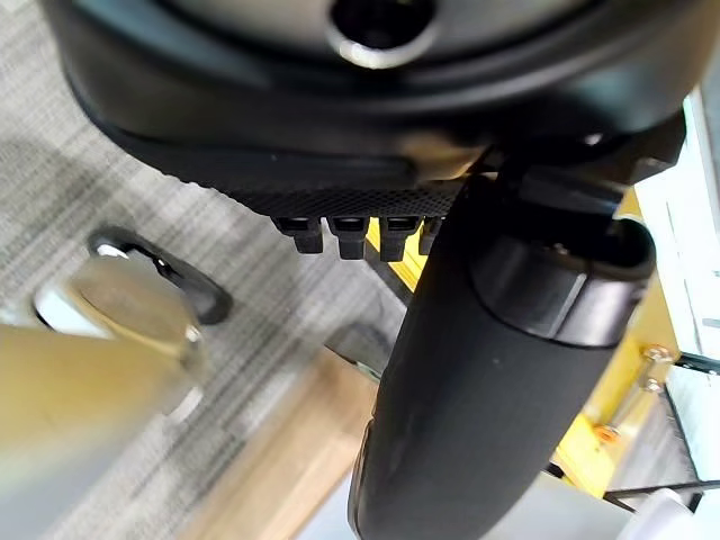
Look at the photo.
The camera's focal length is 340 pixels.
Give me the depth of the spot at column 116, row 330. Answer in centimetres. 16 centimetres
Calculate the distance from the spot at column 559, row 410 to the spot at column 36, row 185. Answer in centimetres. 62 centimetres
Need the farther of the spot at column 25, row 410 and the spot at column 36, row 185 from the camera. the spot at column 36, row 185
Which of the spot at column 396, row 199 or the spot at column 515, row 260 is the shorter distance from the camera? the spot at column 515, row 260
Is the spot at column 559, row 410 farther from the camera than the spot at column 368, row 379? Write 1 for yes and 0 for no. 0
I want to know how far the spot at column 116, row 330 is from the spot at column 25, row 410. Answer in centimetres. 8 centimetres
Any idea how far the spot at column 515, row 260 is from the spot at column 396, row 199? Answer in centimetres. 4 centimetres
